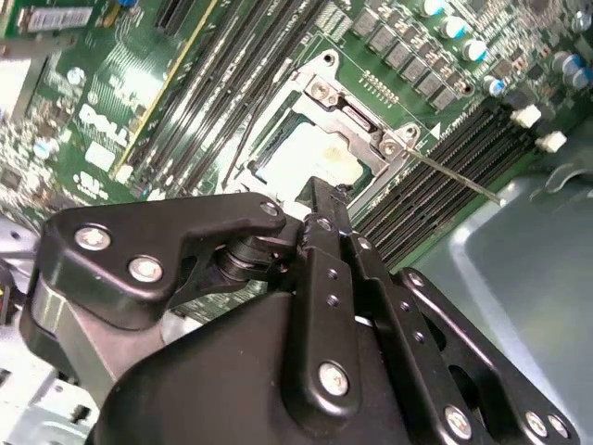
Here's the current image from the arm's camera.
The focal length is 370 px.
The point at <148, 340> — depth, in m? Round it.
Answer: ~0.07 m
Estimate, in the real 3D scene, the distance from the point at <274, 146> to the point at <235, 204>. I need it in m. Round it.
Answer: ~0.09 m
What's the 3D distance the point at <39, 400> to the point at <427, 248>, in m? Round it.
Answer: ~0.23 m
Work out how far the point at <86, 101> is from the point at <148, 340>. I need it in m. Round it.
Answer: ~0.16 m
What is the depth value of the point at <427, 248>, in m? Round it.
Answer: ~0.22 m
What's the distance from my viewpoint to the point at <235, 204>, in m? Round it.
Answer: ~0.10 m
